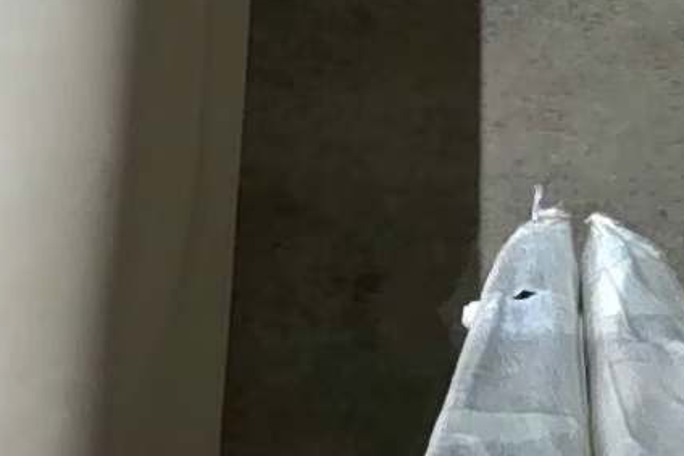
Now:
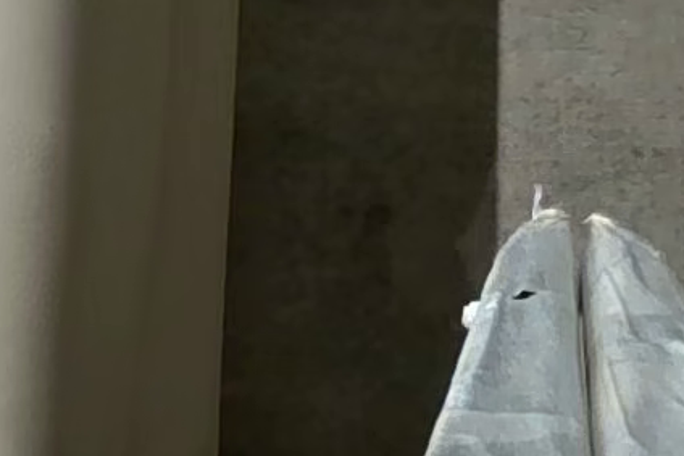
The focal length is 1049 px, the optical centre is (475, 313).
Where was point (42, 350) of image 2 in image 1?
[99, 333]
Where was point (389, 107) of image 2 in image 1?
[378, 182]
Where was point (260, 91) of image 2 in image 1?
[257, 167]
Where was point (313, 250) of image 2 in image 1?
[306, 316]
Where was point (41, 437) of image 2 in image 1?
[95, 408]
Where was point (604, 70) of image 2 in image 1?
[578, 149]
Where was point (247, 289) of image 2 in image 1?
[242, 352]
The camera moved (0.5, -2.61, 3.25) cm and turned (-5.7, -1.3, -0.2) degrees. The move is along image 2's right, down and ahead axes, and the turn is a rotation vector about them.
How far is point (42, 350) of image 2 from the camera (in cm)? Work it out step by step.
Match in image 1: (99, 333)
Lens distortion: small
With the camera's turn undone = (99, 333) rotated by (5.7, 1.3, 0.2) degrees = (125, 227)
Disparity in y = 227 − 350 = -123 px
Pixels from centre = 227 − 313 = -86 px
Depth = (focal length × move down − pixels from centre × move ahead) ÷ disparity = (1049 × (-2.61) − (-86) × 3.25) ÷ (-123) = (-2737.89 − (-279.5)) ÷ (-123) = -2458.39 ÷ (-123) = 20.0 cm
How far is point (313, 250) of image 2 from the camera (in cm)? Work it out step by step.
Match in image 1: (306, 316)
Lens distortion: small
With the camera's turn undone = (306, 316) rotated by (5.7, 1.3, 0.2) degrees = (330, 211)
Disparity in y = 211 − 250 = -39 px
Pixels from centre = 211 − 313 = -102 px
Depth = (focal length × move down − pixels from centre × move ahead) ÷ disparity = (1049 × (-2.61) − (-102) × 3.25) ÷ (-39) = (-2737.89 − (-331.5)) ÷ (-39) = -2406.39 ÷ (-39) = 61.7 cm
